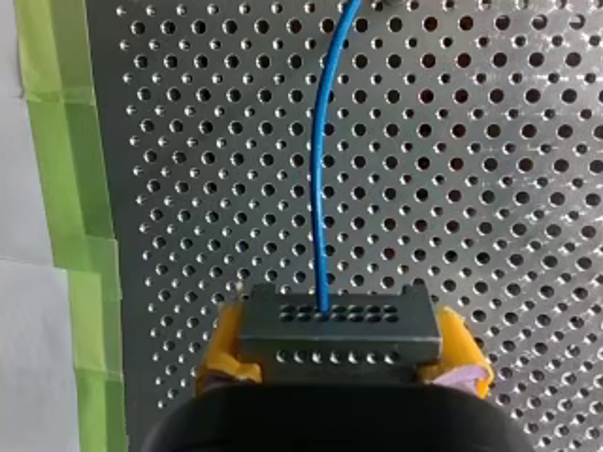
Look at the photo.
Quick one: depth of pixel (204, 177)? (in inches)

15.1

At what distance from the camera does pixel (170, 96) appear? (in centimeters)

37.4

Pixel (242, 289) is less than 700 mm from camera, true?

Yes.

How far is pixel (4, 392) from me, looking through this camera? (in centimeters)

47.8

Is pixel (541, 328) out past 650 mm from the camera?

No.

